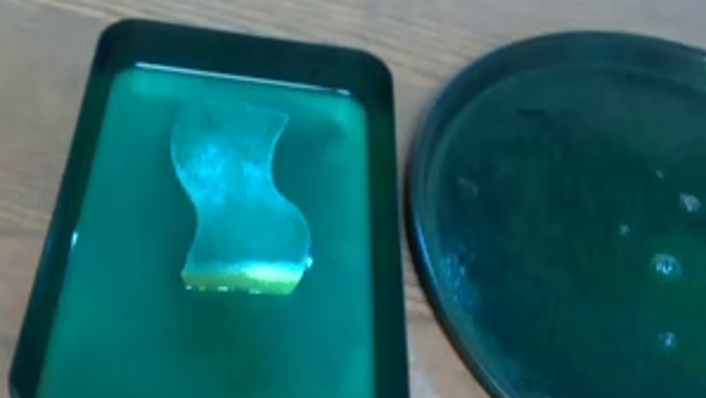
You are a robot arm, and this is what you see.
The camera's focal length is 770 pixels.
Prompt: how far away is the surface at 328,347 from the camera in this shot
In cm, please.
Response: 41.8 cm.

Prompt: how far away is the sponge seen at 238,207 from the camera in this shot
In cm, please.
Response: 42.7 cm.

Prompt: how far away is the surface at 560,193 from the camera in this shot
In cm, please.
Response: 52.4 cm.

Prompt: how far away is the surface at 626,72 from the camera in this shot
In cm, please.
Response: 60.6 cm.

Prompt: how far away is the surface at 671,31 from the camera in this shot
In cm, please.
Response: 65.6 cm.

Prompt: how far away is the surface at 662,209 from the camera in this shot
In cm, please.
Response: 53.6 cm.

